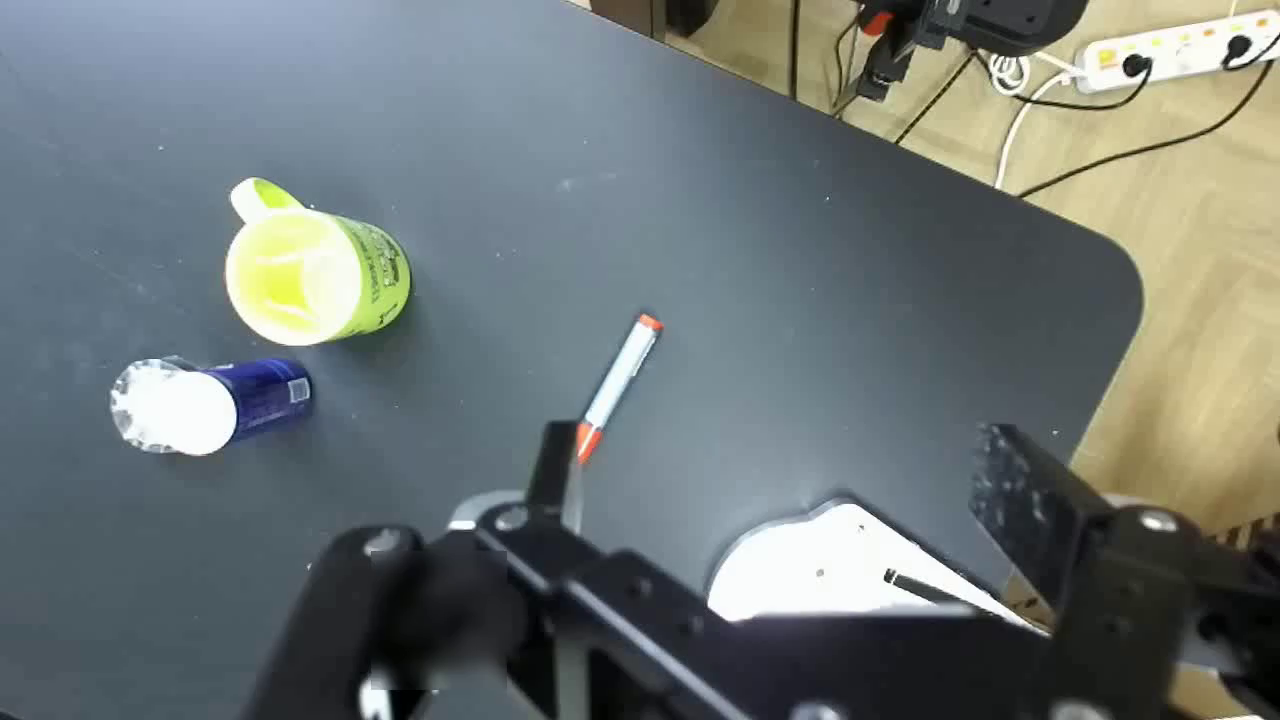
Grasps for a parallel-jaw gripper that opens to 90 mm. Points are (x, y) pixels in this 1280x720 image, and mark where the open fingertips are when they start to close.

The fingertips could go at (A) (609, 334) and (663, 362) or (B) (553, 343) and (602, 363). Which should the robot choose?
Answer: A

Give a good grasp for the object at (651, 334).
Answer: [[601, 360], [646, 385]]

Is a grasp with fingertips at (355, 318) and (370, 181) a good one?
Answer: No

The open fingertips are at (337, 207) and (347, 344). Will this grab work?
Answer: Yes

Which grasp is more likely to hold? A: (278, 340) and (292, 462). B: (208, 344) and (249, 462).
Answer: B

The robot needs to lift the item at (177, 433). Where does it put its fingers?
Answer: [[212, 352], [246, 455]]

